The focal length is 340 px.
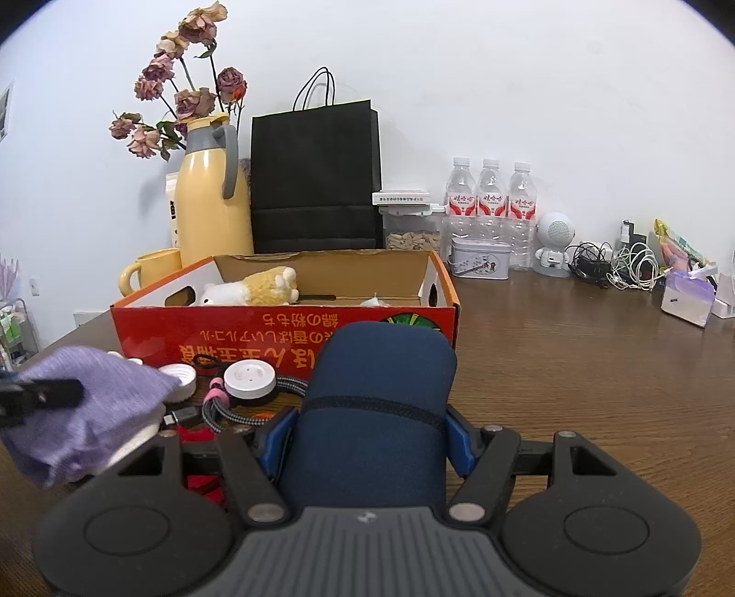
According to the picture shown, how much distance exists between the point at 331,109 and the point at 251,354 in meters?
0.500

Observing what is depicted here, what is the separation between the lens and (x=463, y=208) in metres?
0.619

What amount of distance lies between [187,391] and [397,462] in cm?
21.3

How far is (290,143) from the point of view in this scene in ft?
1.881

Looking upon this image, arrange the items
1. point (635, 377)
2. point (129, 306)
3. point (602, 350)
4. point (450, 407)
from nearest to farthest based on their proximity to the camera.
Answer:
point (450, 407)
point (635, 377)
point (129, 306)
point (602, 350)

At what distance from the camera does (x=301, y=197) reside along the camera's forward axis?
23.95 inches

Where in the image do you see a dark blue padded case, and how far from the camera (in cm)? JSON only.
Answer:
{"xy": [381, 381], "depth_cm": 13.0}

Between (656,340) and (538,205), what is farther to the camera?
(538,205)

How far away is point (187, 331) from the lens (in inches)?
10.51

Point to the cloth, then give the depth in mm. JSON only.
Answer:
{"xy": [91, 403], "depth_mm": 159}

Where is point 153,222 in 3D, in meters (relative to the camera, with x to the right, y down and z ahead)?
(-0.607, -0.305, 0.791)

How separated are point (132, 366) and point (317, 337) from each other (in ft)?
0.466

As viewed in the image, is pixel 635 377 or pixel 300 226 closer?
pixel 635 377

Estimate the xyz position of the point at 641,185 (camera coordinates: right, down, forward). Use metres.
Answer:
(0.638, -0.340, 0.549)

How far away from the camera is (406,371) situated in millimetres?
135

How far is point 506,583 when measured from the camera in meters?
0.038

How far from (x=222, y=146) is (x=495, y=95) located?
54.9cm

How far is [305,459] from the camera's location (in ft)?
0.350

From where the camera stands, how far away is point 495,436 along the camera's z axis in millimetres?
90
